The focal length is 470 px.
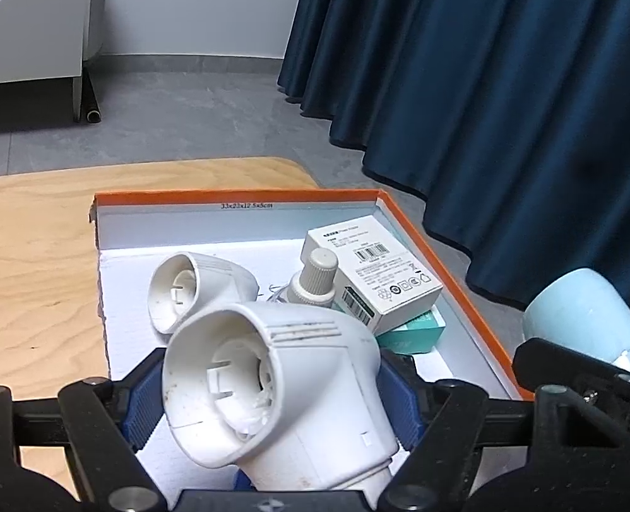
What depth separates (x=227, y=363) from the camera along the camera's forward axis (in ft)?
0.421

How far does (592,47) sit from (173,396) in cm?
90.8

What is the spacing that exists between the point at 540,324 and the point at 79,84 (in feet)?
3.924

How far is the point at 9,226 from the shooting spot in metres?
0.289

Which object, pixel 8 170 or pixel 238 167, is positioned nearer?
pixel 238 167

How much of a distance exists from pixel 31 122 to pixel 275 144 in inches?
27.00

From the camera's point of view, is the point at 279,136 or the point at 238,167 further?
the point at 279,136

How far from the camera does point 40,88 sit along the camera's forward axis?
1200 millimetres

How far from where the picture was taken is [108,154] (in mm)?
1042

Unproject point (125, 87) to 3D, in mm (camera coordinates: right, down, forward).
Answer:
(-589, -533, 1329)

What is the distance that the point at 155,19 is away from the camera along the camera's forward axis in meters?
1.340

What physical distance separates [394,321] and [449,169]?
0.895m

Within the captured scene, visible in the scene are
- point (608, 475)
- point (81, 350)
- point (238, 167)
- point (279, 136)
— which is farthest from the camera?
point (279, 136)

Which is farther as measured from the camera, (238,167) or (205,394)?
(238,167)

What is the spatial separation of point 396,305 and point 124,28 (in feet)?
4.806

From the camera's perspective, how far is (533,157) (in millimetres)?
872

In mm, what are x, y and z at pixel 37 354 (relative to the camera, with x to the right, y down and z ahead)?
(-153, 56, 225)

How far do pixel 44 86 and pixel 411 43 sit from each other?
3.556 feet

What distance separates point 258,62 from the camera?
1.607m

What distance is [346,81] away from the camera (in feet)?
4.219

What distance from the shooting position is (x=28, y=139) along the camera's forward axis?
3.290ft

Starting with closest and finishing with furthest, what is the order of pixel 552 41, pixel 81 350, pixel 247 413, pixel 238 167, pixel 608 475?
pixel 608 475 < pixel 247 413 < pixel 81 350 < pixel 238 167 < pixel 552 41

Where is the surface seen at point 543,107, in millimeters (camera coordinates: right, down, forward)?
(463, -293, 833)
